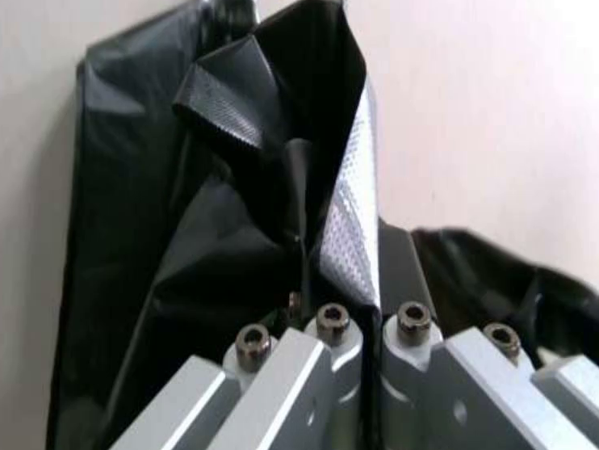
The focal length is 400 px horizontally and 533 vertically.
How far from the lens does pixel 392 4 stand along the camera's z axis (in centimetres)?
52.6

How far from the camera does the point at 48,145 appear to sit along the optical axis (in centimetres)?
37.4

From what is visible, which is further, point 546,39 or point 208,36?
point 546,39

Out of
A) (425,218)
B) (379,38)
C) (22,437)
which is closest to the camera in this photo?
(22,437)

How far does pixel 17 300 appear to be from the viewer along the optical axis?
0.39 m

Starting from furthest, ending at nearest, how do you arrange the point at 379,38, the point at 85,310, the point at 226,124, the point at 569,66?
1. the point at 569,66
2. the point at 379,38
3. the point at 85,310
4. the point at 226,124

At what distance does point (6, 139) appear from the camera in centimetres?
35.9

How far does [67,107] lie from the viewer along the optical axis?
376 mm

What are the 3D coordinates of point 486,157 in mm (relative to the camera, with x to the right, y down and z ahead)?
(320, -86, 663)

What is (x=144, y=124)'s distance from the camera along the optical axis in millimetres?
348

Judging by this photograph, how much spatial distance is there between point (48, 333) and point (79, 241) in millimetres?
132

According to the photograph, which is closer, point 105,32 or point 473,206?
point 105,32

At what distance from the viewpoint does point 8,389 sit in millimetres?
394

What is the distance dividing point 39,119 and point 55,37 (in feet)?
0.19

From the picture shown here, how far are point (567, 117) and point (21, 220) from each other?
88.8 cm

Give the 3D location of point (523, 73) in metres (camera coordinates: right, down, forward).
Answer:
(0.394, -0.200, 0.672)

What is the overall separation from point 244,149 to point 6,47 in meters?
0.32

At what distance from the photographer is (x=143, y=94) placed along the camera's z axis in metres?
0.34

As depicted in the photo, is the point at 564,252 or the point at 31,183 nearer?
the point at 31,183

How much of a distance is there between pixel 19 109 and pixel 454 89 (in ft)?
1.83

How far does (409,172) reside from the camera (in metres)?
0.59

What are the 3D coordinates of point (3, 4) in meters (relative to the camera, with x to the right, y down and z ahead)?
(-0.256, -0.143, 0.343)

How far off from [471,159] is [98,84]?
0.56 metres
